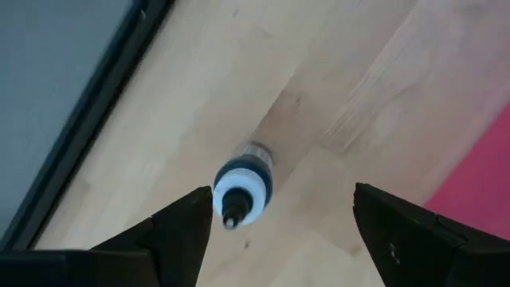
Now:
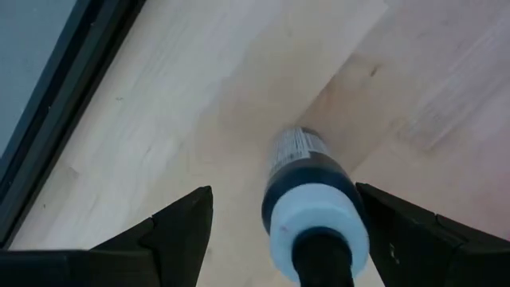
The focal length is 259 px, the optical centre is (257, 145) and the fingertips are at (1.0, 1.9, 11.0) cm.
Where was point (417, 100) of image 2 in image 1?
[330, 119]
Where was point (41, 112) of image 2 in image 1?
[68, 140]
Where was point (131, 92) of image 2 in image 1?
[131, 123]
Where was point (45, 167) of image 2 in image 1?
[65, 182]
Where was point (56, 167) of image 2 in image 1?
[75, 182]
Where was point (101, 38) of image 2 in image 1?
[112, 87]
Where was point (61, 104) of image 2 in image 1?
[82, 133]
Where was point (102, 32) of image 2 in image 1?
[112, 83]
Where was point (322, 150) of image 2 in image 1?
[264, 157]
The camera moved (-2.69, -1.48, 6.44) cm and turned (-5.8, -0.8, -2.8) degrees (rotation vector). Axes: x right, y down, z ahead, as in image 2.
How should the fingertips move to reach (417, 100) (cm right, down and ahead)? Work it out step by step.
In image 1: (330, 119)
Lens distortion: small
Without the rotation = (330, 119) rotated by (5.8, 0.8, 2.8) degrees = (337, 96)
Shift in x = 337 − 417 = -80 px
Pixels from centre = 337 − 257 = 80 px
Depth = (focal length × move right − pixels from centre × move ahead) ÷ shift = (259 × (-2.69) − 80 × 6.44) ÷ (-80) = (-696.71 − 515.2) ÷ (-80) = -1211.91 ÷ (-80) = 15.1 cm
Right of the camera = (x − centre x) × depth ÷ focal length = (417 − 257) × 15.1 ÷ 259 = 9.3 cm
Down from the camera = (y − centre y) × depth ÷ focal length = (100 − 145) × 15.1 ÷ 259 = -2.6 cm
From the fingertips = (right, down, depth) − fingertips = (9.3, -2.6, 15.1) − (1.0, 1.9, 11.0) = (8.3, -4.5, 4.1) cm
Is that point where the fingertips would close? no
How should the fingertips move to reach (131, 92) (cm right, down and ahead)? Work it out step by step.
In image 1: (131, 123)
Lens distortion: small
Without the rotation = (131, 123) rotated by (5.8, 0.8, 2.8) degrees = (135, 90)
Shift in x = 135 − 131 = 4 px, too small to triangulate
Depth by eye ≈ 16.9 cm
Right of the camera = (x − centre x) × depth ÷ focal length = (131 − 257) × 16.9 ÷ 259 = -8.2 cm
Down from the camera = (y − centre y) × depth ÷ focal length = (92 − 145) × 16.9 ÷ 259 = -3.5 cm
From the fingertips = (right, down, depth) − fingertips = (-8.2, -3.5, 16.9) − (1.0, 1.9, 11.0) = (-9.2, -5.4, 5.9) cm
Is that point where the fingertips would close? no
